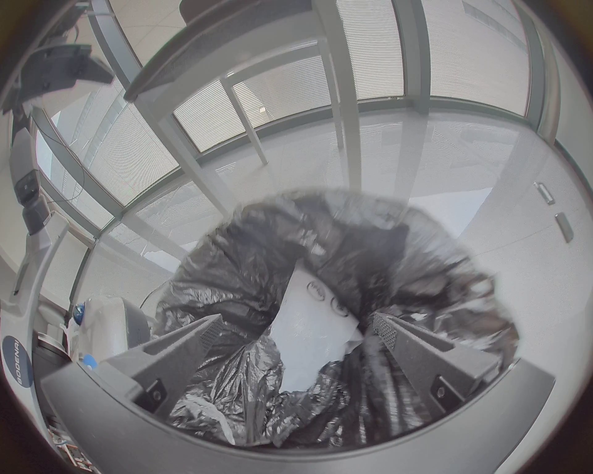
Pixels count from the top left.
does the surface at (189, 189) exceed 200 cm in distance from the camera No
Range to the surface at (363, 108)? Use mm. 692 mm, roughly.
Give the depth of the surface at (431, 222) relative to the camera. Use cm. Close to 7.4 cm.
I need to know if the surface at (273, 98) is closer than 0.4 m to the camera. No
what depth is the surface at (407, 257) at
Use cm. 7.6 cm, roughly.
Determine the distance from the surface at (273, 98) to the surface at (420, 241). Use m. Estimated: 1.051 m.
